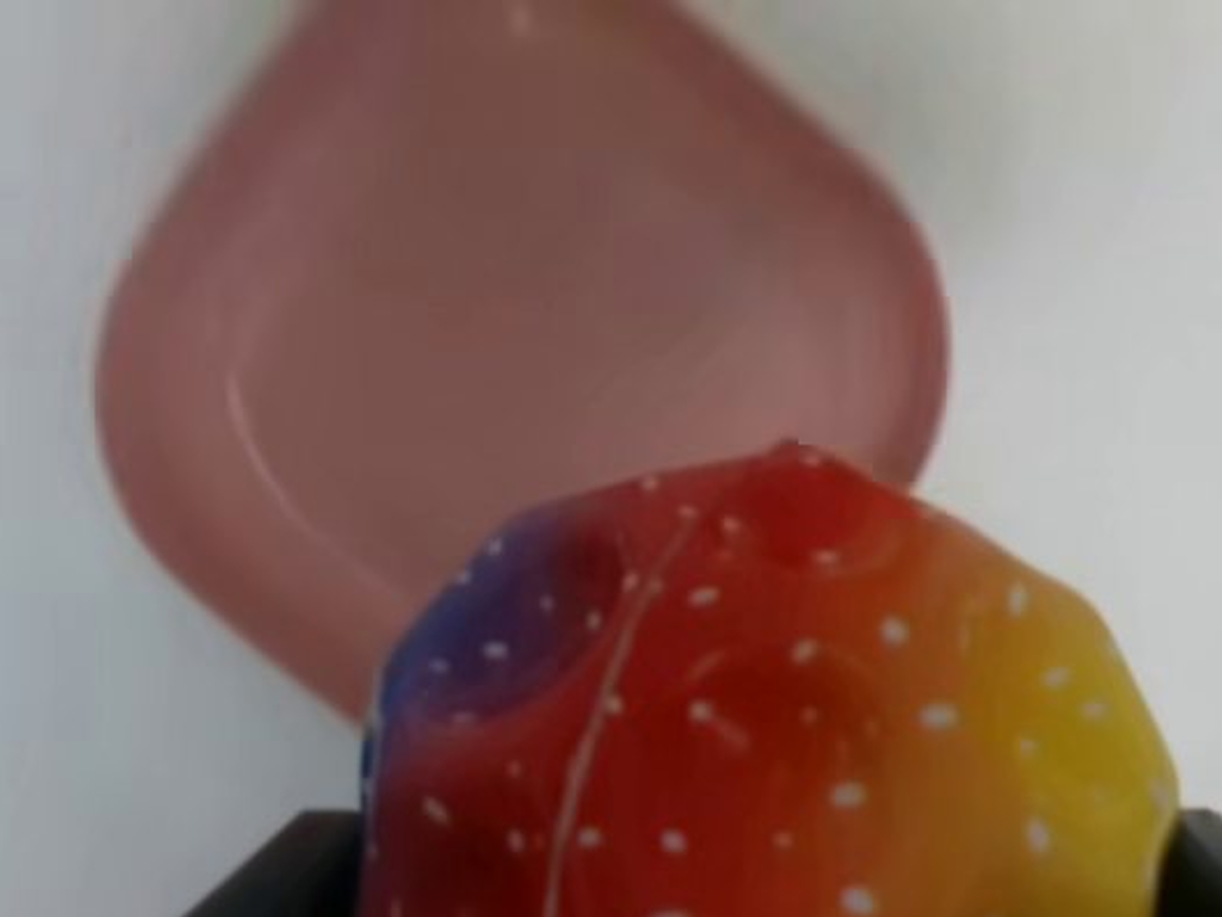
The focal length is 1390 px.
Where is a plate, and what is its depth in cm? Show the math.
Position in the image: (450, 350)
Edge pixels: (108, 457), (838, 145)
Apparent size = sqrt((838 - 108)^2 + (457 - 145)^2) = 794 px
Real size ≈ 13.9 cm
Depth = focal length * real size / apparent size = 1390 * 13.9 / 794 = 24.3 cm
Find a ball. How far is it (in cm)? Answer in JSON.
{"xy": [771, 765], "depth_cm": 8.7}
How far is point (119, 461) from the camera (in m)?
0.250
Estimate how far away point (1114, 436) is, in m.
0.225
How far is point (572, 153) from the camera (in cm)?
23.7
